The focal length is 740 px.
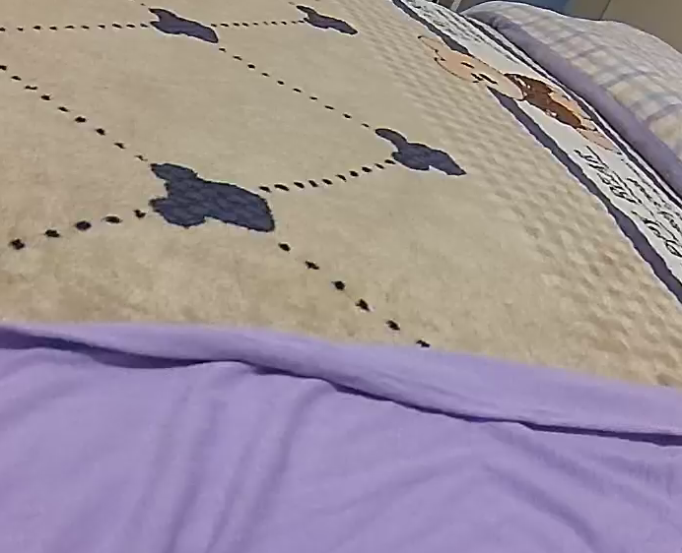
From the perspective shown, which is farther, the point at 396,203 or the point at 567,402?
the point at 396,203

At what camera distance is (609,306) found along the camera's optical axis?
0.42 meters

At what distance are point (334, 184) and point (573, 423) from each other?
0.618ft

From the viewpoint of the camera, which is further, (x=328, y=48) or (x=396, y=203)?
(x=328, y=48)

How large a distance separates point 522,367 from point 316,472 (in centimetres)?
12.1

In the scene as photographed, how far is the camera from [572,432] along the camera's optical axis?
0.27 m

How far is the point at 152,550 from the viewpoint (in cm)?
15.9

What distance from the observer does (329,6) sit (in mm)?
795

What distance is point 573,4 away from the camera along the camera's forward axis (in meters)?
2.59

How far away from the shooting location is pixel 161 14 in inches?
22.20

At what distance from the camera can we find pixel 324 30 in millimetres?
697

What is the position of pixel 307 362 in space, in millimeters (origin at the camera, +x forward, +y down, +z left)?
(241, 28, 11)

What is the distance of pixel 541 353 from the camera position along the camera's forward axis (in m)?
0.33

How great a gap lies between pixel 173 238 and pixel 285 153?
0.459 feet

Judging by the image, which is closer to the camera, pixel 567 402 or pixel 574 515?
pixel 574 515

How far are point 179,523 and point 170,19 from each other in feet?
1.58

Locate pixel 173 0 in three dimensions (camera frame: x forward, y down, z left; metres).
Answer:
(0.612, -0.249, 0.143)

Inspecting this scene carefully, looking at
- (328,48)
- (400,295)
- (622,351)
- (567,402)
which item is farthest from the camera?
(328,48)

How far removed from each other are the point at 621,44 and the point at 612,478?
1.07 metres

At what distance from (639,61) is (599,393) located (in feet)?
2.94

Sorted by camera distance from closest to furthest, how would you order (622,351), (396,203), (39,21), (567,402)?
(567,402) < (622,351) < (396,203) < (39,21)

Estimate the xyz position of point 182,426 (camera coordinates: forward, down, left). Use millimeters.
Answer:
(196, 40, 43)

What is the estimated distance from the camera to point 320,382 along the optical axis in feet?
0.78
